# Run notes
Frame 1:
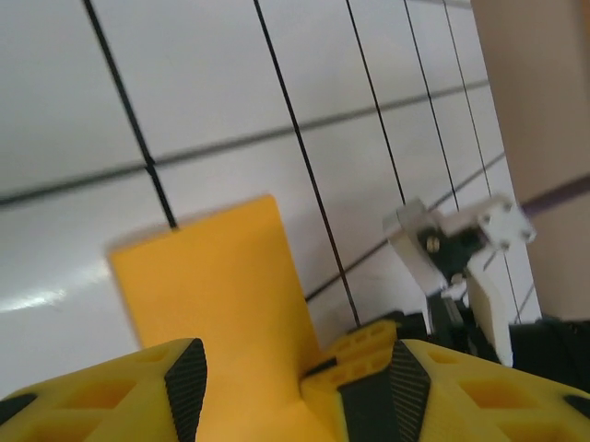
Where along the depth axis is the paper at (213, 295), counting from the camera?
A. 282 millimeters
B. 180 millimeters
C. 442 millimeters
B
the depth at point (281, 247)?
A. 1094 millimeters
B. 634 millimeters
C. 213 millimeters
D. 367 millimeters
C
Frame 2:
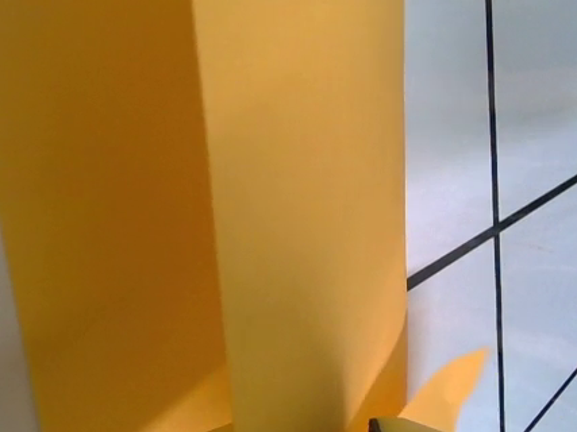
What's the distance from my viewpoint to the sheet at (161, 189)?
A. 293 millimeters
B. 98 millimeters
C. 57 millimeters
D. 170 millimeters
B
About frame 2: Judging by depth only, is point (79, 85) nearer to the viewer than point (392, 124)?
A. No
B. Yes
B
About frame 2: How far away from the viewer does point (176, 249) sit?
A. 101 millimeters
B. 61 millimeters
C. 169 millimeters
A
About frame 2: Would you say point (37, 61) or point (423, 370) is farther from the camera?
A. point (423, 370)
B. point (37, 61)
A
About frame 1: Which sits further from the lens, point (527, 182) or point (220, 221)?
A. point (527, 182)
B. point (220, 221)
A
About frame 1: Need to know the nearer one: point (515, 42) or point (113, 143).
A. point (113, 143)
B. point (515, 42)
A
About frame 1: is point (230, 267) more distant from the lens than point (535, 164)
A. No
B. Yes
A
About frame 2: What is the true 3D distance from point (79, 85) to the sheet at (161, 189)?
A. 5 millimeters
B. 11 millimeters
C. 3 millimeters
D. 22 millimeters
D
